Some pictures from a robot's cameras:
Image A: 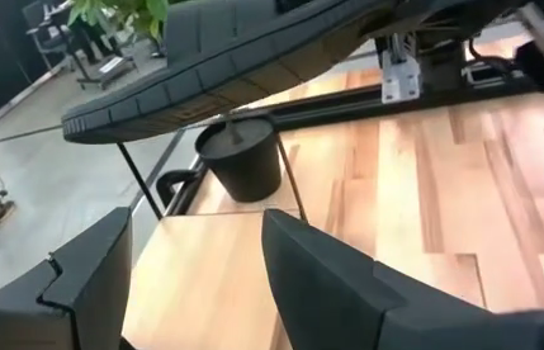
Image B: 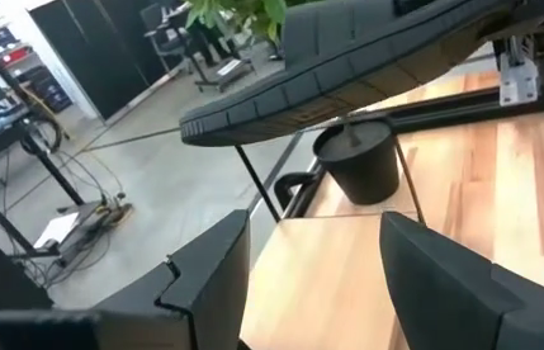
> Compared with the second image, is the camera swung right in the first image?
yes
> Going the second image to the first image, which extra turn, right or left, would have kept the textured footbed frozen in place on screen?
left
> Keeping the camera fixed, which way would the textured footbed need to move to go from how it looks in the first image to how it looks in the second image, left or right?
right
